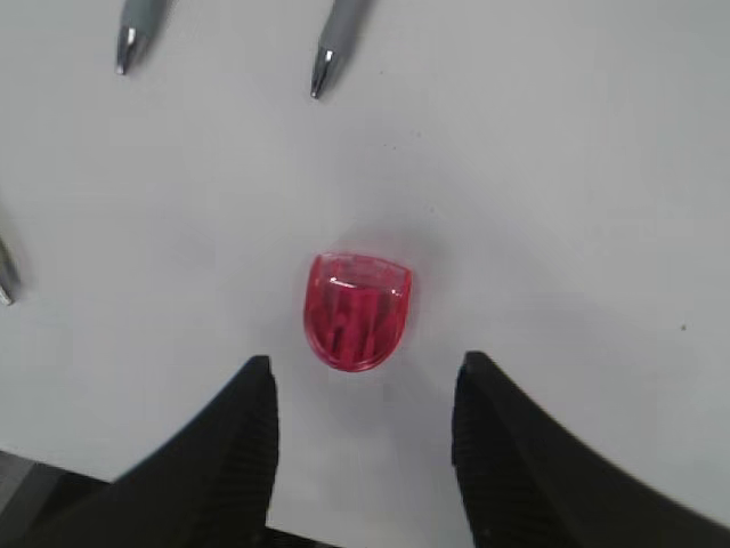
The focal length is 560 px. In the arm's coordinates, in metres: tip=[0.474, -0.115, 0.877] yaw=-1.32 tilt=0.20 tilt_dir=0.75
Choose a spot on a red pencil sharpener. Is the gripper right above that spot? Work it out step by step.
Red pencil sharpener: pixel (356, 312)
Going straight down, the gripper lands at: (378, 268)
Gap right in the image ~ -0.008 m
Gap up in the image ~ -0.015 m
Image right, in the arm's axes = (cos(yaw), sin(yaw)) = (cos(-1.32), sin(-1.32)) = (0.248, -0.969)
Image up, in the arm's axes = (-sin(yaw), cos(yaw)) = (0.969, 0.248)
Move = gap right * image right + gap up * image up = -0.008 * (0.248, -0.969) + (-0.015) * (0.969, 0.248) = (-0.017, 0.004) m
New position = tip + move = (0.474, -0.115) + (-0.017, 0.004) = (0.457, -0.111) m
Length of the move = sqrt((-0.017)**2 + 0.004**2) = 0.017 m
Lined up (within 0.02 m)? 0.017 < 0.02, so yes
